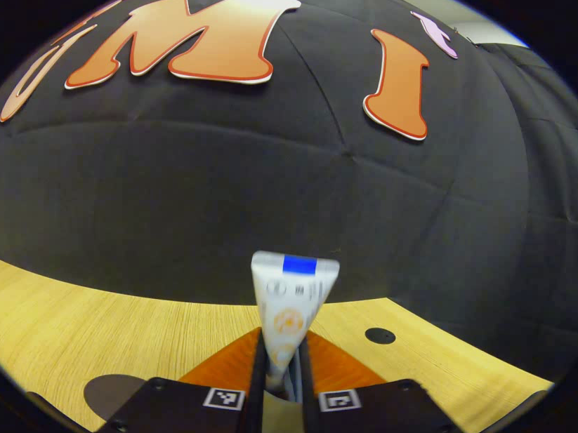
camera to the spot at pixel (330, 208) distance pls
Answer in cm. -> 38.7 cm
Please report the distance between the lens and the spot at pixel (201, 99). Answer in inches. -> 10.7 in
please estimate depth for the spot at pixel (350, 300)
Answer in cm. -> 47.8 cm
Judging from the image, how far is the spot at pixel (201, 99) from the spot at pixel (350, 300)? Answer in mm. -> 542 mm
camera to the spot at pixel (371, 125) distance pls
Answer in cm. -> 36.9 cm
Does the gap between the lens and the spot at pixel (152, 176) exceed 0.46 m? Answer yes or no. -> no
